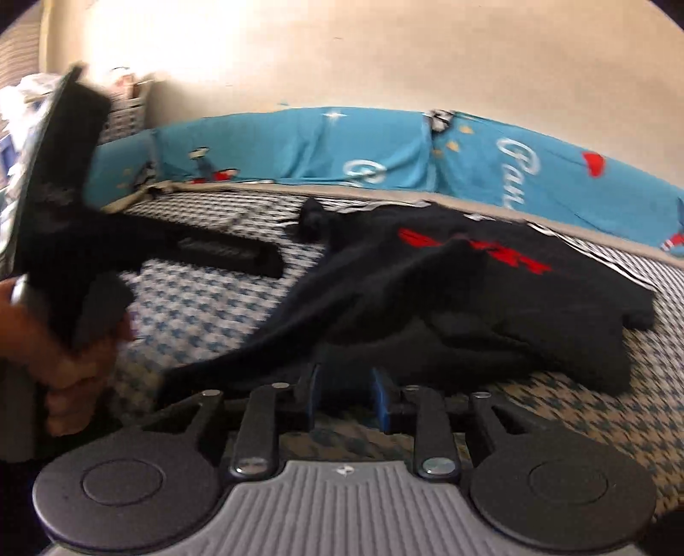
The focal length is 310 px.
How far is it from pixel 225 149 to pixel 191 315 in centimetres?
52.2

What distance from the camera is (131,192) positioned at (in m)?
0.633

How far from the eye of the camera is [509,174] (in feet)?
1.636

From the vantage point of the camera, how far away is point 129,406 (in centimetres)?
19.8

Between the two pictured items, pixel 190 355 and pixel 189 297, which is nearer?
pixel 190 355

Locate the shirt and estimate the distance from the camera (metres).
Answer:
(449, 295), 0.304 metres

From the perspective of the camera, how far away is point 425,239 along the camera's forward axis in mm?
404

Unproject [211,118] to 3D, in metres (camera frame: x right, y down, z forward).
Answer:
(-0.319, -0.432, 0.637)

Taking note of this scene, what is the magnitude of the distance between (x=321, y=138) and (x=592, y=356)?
583mm

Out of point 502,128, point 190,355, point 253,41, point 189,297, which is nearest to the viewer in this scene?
point 190,355

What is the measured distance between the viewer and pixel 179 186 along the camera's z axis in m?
0.651

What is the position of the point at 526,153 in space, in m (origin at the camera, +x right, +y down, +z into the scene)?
(0.339, -0.266, 0.478)

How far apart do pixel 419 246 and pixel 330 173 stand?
30.3cm

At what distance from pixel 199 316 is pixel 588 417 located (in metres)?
0.352

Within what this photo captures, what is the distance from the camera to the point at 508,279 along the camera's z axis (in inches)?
13.02

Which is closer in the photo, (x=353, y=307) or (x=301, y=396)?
(x=301, y=396)

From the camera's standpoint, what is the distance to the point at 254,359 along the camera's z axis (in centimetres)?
21.5

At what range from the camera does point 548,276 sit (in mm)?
336
